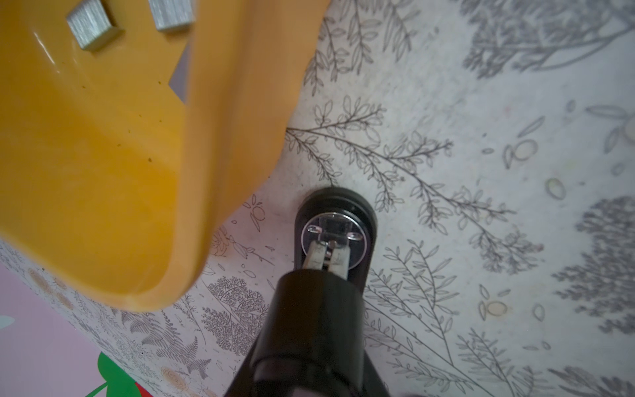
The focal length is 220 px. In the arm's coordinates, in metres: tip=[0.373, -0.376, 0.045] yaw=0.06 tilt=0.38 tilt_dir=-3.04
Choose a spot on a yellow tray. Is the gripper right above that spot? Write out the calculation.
Yellow tray: at (120, 191)
Going straight down, the gripper lands at: (329, 279)
Offset right in the picture ≈ -0.086 m
Offset up in the picture ≈ 0.050 m
Picture right, in the arm's axes = (cos(yaw), sin(yaw)) = (cos(0.06), sin(0.06)) = (0.998, 0.060)
Picture up, in the arm's axes = (-sin(yaw), cos(yaw)) = (-0.060, 0.998)
Move = offset right × picture right + offset up × picture up = -0.086 × (0.998, 0.060) + 0.050 × (-0.060, 0.998) = (-0.089, 0.045) m
Target = tip + move = (0.373, -0.376) + (-0.089, 0.045) = (0.284, -0.331) m
Length of the move = √((-0.089)² + 0.045²) = 0.100 m
Lined up (within 0.02 m)? 0.100 ≥ 0.02, so no
